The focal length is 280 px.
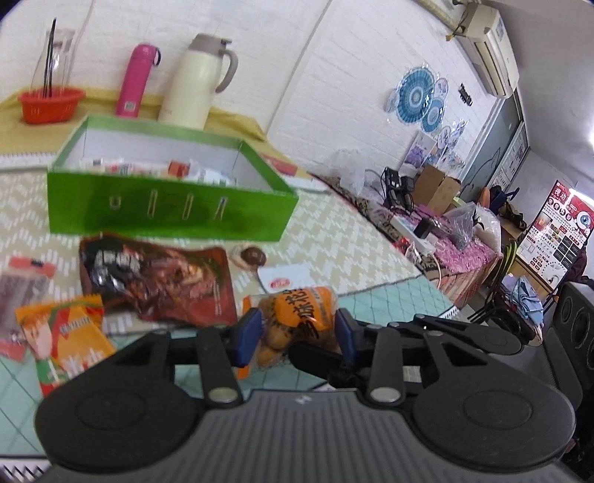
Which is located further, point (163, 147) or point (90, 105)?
point (90, 105)

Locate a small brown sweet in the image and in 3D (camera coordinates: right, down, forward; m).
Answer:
(253,256), at (-0.057, 0.010, 0.295)

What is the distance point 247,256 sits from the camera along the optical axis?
11.52 inches

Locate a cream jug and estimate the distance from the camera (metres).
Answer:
[197, 82], 0.546 metres

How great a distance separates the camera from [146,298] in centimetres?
18.5

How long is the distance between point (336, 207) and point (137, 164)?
1.291 ft

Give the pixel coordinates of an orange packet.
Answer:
[63,334]

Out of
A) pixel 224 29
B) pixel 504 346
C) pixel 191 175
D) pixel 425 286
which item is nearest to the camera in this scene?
pixel 504 346

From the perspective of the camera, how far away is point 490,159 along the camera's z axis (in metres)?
2.21

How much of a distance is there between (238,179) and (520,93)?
2697 millimetres

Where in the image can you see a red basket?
[50,104]

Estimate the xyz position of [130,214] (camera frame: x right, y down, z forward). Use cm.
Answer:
(-16.9, -3.1, 22.6)

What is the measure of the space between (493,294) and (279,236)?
1.55 m

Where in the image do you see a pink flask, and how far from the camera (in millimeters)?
(136,80), 478 millimeters

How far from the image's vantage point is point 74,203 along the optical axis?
18.4cm

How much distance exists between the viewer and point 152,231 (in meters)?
0.25

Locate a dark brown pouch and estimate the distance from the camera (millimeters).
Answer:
(160,275), 209 millimeters

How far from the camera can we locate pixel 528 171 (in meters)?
2.76

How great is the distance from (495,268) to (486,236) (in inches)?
20.18

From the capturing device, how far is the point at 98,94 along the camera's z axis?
47.8 centimetres

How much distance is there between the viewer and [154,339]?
8.2cm

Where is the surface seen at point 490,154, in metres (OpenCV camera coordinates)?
(1.776, -0.893, 2.134)

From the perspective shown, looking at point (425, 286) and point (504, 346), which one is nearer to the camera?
point (504, 346)
